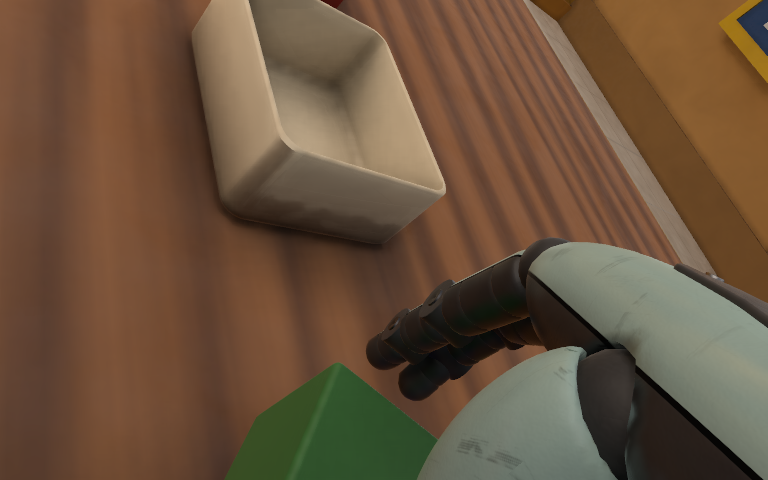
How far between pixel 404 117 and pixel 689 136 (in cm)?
494.6

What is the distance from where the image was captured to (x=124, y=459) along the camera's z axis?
0.169 m

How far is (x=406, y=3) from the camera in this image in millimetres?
551

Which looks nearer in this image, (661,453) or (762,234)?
(661,453)

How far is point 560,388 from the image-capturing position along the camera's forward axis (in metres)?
0.074

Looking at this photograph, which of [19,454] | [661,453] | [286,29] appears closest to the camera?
[661,453]

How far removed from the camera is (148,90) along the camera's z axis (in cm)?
25.9

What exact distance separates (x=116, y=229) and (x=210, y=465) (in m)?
0.090

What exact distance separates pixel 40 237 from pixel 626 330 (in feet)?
0.601

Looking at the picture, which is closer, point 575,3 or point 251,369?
point 251,369

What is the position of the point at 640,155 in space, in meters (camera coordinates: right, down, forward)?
(2.116, -0.697, 4.770)

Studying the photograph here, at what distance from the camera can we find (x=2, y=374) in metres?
0.160

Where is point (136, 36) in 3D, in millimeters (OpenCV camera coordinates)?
(-117, -96, 273)

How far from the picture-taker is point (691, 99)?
459.9cm

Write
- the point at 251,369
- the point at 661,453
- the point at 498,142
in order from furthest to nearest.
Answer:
the point at 498,142, the point at 251,369, the point at 661,453

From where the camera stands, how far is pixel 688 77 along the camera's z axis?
4.641m

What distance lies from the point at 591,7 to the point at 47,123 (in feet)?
19.309

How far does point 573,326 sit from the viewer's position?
0.088m

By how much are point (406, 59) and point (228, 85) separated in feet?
0.822

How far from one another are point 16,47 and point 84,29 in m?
0.036

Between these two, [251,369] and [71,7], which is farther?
[71,7]

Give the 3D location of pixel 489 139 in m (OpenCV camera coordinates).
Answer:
(0.092, -0.087, 0.502)

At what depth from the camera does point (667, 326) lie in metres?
0.073
